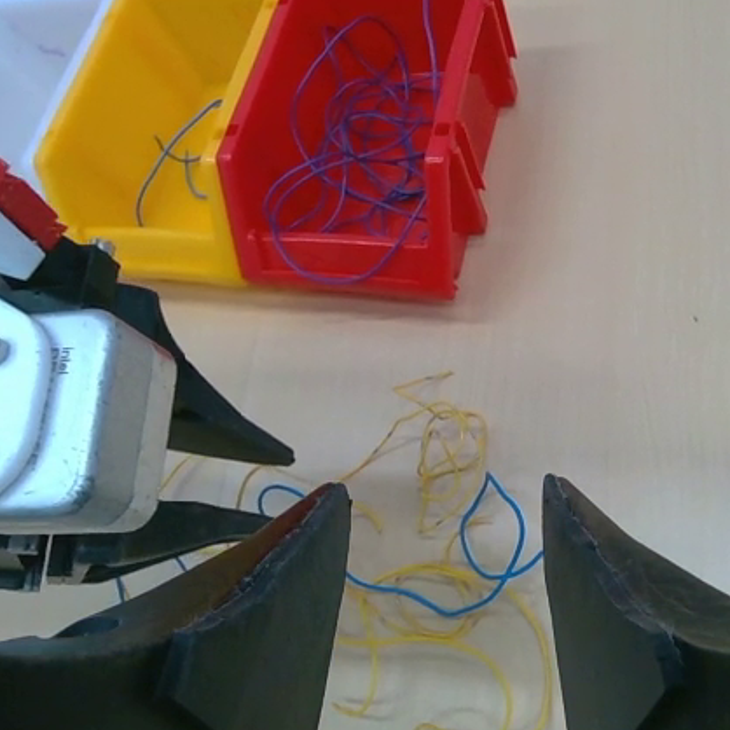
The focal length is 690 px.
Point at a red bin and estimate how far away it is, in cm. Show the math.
Position in the image: (407, 259)
Endpoints: (230, 120), (490, 145)
Size in the image = √((490 − 230)² + (145 − 120)²) = 261 px
Physical size ≈ 13.6 cm
Depth = focal length × physical size / size in the image = 690 × 13.6 / 261 = 36.0 cm
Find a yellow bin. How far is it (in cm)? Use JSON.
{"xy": [172, 55], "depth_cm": 44.5}
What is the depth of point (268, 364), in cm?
38.3
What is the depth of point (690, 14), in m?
0.392
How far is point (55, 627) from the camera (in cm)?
35.8
